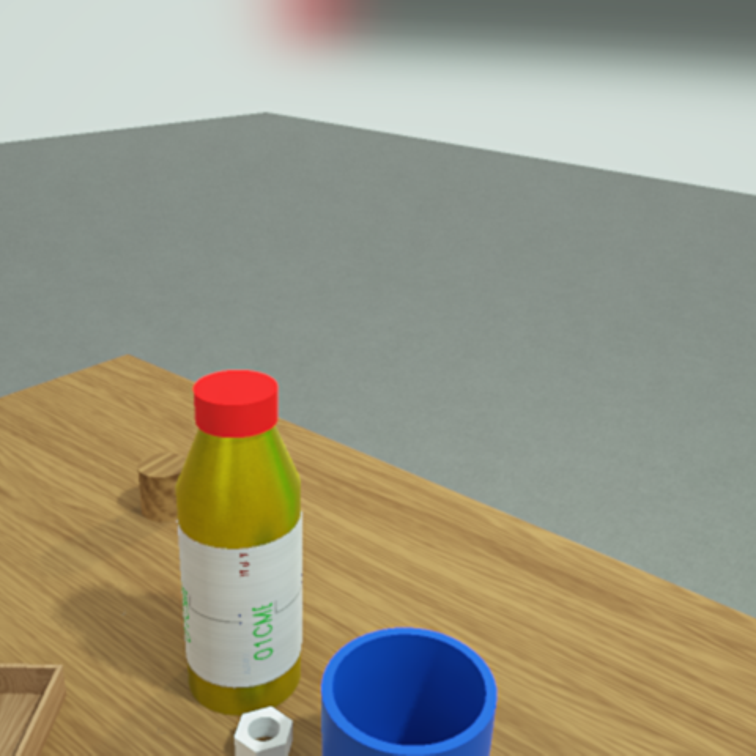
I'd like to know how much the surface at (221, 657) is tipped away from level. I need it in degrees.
90 degrees.
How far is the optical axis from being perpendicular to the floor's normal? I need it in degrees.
24 degrees.
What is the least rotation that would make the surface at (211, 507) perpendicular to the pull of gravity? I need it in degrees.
69 degrees.
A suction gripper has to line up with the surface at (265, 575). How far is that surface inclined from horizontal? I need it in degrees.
90 degrees.
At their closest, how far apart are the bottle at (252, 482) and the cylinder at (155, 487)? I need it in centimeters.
10cm.
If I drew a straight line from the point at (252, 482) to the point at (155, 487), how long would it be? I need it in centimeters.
17cm.
